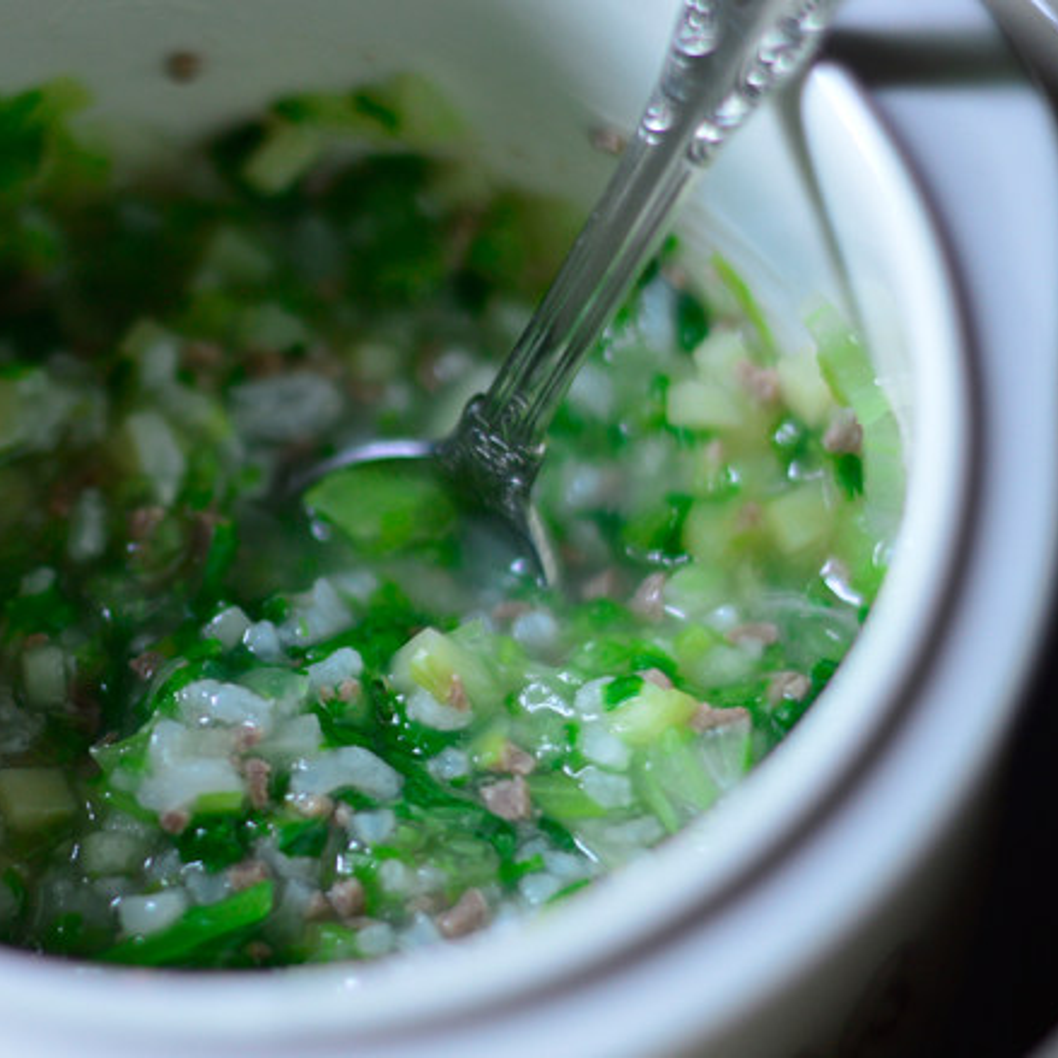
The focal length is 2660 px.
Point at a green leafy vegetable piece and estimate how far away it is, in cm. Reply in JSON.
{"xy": [201, 931], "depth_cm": 20.9}
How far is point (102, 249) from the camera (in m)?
0.257
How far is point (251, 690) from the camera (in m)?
0.228
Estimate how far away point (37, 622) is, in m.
0.238
